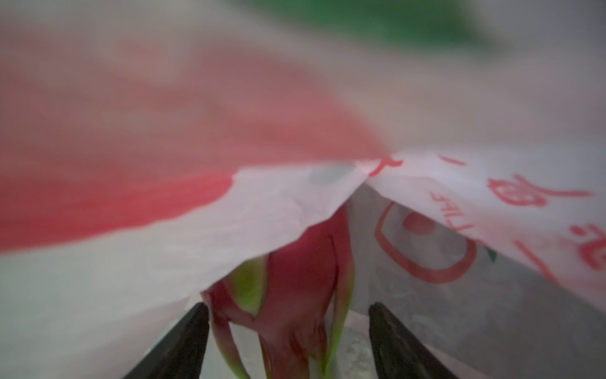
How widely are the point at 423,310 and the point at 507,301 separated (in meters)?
0.035

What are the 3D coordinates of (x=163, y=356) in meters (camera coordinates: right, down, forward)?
(-0.038, 0.047, 0.064)

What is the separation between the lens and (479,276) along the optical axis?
4.03 inches

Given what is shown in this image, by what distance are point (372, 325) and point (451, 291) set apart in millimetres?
49

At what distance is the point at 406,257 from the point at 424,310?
26 mm

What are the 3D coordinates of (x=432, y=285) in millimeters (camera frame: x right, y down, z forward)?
(74, 46, 110)

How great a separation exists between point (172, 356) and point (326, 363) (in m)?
0.084

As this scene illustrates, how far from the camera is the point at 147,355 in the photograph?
0.210 ft

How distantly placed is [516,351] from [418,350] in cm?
6.8

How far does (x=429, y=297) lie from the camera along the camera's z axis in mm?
110

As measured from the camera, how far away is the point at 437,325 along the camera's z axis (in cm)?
10.6

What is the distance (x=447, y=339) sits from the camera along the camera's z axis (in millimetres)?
104

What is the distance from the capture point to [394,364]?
0.073 m

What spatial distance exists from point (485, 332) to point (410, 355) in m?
0.065

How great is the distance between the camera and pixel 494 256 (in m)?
0.101

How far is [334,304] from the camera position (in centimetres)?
11.1

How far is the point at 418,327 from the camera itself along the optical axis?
0.357ft

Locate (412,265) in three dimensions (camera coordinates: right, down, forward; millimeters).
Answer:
(67, 38, 115)
